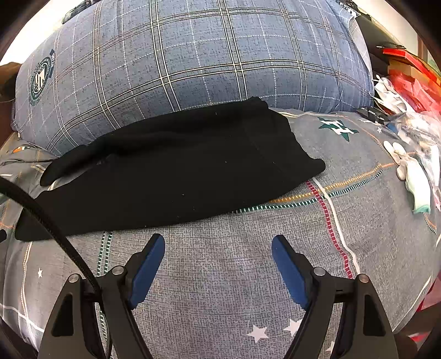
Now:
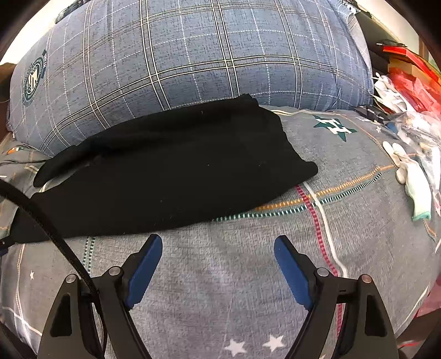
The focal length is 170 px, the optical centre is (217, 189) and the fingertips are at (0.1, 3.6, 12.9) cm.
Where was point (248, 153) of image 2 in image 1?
[261, 151]
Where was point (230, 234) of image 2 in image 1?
[250, 224]
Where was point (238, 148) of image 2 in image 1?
[251, 147]
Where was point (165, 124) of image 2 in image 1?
[177, 125]
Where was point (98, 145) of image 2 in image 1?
[109, 144]
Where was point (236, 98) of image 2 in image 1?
[245, 101]
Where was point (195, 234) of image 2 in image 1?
[217, 225]
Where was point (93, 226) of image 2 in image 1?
[105, 224]
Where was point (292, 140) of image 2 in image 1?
[300, 140]
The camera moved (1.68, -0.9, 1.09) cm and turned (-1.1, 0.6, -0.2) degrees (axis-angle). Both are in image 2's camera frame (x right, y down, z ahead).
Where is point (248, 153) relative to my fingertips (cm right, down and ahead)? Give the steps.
Match in image 1: (261, 151)
Lens distortion: too large to triangulate
Estimated depth ≈ 19.1 cm
Right of the camera ≈ 3.5 cm
Down from the camera ≈ -4.2 cm
From the fingertips = (right, down, depth) − fingertips = (3.5, -4.2, 19.1) − (0.1, 3.6, 12.9) = (3.4, -7.8, 6.2) cm
Between the fingers? no
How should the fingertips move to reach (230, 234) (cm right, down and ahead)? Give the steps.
Match in image 1: (250, 224)
Lens distortion: small
Without the rotation = (250, 224) rotated by (1.1, -0.6, 0.2) degrees = (248, 221)
Shift in x = 248 − 230 = 18 px
Pixels from centre = 248 − 217 = 31 px
Depth = (focal length × move right − pixels from centre × move ahead) ÷ shift = (170 × 1.68 − 31 × 1.09) ÷ 18 = (285.6 − 33.79) ÷ 18 = 251.81 ÷ 18 = 14.0 cm
Right of the camera = (x − centre x) × depth ÷ focal length = (230 − 217) × 14.0 ÷ 170 = 1.1 cm
Down from the camera = (y − centre y) × depth ÷ focal length = (234 − 189) × 14.0 ÷ 170 = 3.7 cm
From the fingertips = (right, down, depth) − fingertips = (1.1, 3.7, 14.0) − (0.1, 3.6, 12.9) = (1.0, 0.1, 1.1) cm
Between the fingers? maybe
